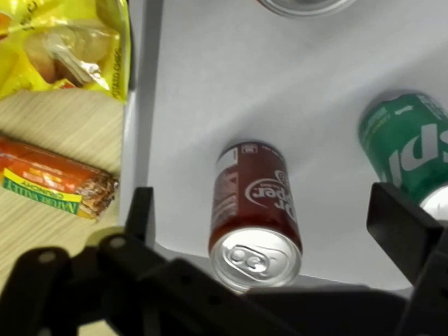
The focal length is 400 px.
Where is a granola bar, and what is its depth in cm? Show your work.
Position in the image: (44, 174)
Edges: (31, 199), (49, 150)
Size in the image = sqrt((49 - 31)^2 + (199 - 150)^2) = 52 px
True size: about 4.4 cm
Distance = focal length * true size / size in the image = 400 * 4.4 / 52 = 33.8 cm
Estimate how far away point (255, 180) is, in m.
0.263
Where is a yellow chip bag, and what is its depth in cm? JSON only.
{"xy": [13, 34], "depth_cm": 25.9}
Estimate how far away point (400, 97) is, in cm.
27.6
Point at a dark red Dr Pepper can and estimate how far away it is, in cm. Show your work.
Position in the image: (251, 198)
Edges: (211, 221), (294, 209)
Size in the image = sqrt((294 - 211)^2 + (221 - 209)^2) = 84 px
True size: about 5.3 cm
Distance = focal length * true size / size in the image = 400 * 5.3 / 84 = 25.2 cm
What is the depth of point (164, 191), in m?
0.350
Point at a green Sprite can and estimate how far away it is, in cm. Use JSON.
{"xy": [429, 144], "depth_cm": 22.4}
